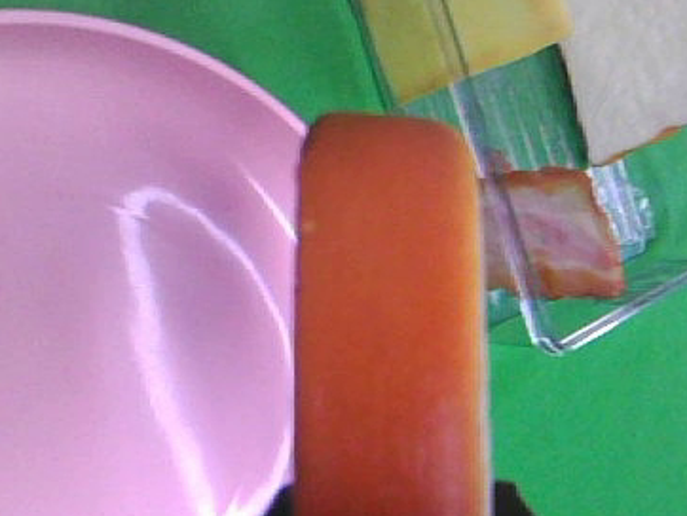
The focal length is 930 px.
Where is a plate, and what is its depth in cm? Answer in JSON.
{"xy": [40, 232], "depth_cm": 26.2}
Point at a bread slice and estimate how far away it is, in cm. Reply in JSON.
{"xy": [389, 496], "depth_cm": 8.4}
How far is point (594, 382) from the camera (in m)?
0.40
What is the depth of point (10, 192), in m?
0.26
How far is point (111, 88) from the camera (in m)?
0.27
